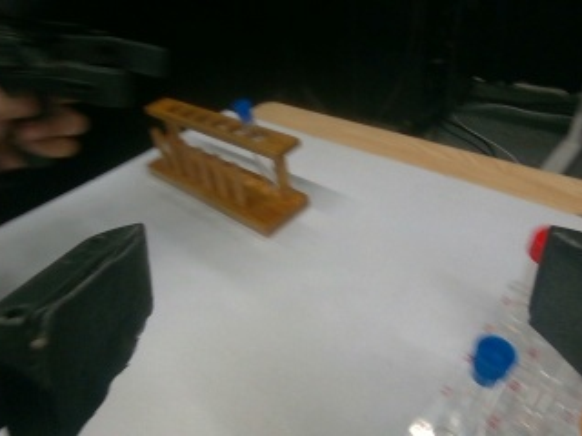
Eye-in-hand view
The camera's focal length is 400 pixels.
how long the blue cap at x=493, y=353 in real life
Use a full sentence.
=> Based on the photo, the length of the blue cap at x=493, y=353 is estimated at 22 millimeters.
